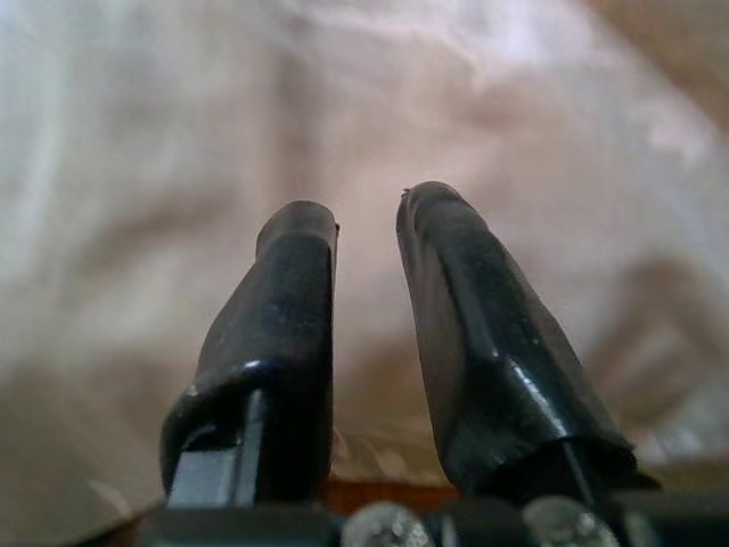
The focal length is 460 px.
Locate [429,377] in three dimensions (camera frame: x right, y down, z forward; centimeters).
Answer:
(1.1, 1.7, 7.2)

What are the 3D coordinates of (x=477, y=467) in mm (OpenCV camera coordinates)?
(16, 27, 62)

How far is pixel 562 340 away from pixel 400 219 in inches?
2.49

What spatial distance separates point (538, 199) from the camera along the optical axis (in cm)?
14.3

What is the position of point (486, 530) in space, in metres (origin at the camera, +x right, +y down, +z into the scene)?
(0.016, 0.033, 0.057)

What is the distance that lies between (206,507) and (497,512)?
3.8cm

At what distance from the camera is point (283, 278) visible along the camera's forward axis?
6.4cm

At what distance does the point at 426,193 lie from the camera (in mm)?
105

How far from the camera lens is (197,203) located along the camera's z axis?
139 mm

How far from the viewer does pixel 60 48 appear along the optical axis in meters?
0.125

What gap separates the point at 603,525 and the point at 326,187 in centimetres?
11.2

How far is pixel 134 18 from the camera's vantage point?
0.126 meters

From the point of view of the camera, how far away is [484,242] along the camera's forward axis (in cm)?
6.9

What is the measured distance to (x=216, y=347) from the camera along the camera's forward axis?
0.062 m

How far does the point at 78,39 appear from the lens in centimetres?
12.5

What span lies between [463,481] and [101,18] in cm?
14.5
